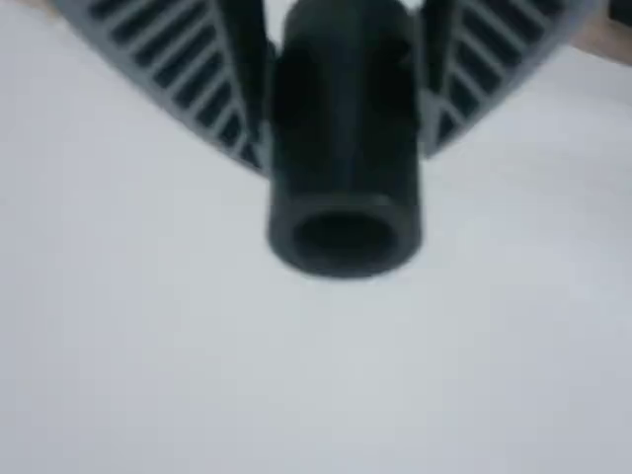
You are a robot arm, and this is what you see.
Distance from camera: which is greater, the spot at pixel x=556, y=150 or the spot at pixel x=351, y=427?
the spot at pixel x=351, y=427
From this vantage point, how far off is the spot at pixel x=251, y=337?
23.5 cm
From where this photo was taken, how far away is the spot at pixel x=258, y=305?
22.7 cm
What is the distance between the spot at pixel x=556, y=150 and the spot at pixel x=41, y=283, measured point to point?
25.2 cm
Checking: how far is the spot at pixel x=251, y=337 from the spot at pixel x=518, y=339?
13.9 cm
